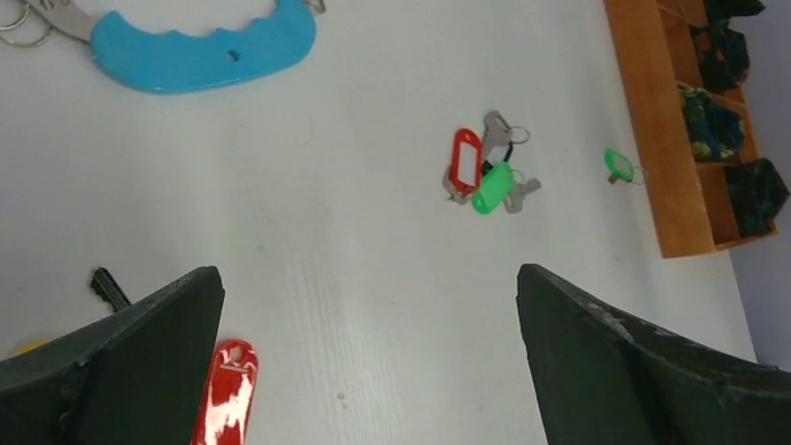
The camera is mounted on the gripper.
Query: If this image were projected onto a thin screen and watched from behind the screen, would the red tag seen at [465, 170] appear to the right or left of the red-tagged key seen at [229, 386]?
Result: left
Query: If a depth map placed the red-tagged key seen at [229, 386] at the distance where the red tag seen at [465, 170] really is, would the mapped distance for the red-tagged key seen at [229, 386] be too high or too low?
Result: too high
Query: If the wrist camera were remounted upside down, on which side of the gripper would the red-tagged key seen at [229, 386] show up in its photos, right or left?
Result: right
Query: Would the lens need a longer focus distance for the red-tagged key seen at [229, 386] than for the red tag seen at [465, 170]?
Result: no
